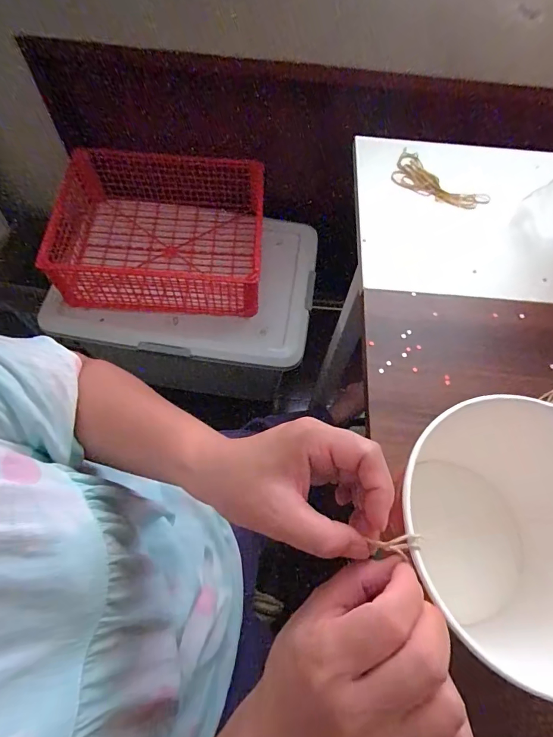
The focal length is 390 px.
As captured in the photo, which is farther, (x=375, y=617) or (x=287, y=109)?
(x=287, y=109)

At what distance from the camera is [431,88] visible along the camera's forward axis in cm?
77.6

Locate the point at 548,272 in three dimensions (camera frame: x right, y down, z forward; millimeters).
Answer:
(344, -121, 496)

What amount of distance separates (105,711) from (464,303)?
0.491 m

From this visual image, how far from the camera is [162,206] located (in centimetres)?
103.8

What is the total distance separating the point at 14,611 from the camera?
0.724 ft

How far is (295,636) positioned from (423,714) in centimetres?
6.6

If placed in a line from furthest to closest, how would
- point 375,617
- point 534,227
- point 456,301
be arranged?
1. point 534,227
2. point 456,301
3. point 375,617

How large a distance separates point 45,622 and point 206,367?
655mm

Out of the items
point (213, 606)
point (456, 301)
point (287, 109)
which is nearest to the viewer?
point (213, 606)

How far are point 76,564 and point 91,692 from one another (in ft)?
0.255

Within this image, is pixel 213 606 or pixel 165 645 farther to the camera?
pixel 213 606

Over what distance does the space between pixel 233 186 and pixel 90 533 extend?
0.913 metres

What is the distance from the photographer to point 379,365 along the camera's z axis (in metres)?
0.423

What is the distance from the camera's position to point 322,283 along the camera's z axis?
967 mm

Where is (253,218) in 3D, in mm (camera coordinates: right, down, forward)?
(-60, -399, 1039)

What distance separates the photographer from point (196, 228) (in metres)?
1.030

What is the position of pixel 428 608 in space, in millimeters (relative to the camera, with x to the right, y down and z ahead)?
(76, 120, 196)

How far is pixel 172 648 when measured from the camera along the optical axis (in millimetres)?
339

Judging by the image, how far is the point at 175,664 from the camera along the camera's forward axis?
1.100 ft

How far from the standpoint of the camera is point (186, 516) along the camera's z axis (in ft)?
1.459

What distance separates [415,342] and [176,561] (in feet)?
1.121
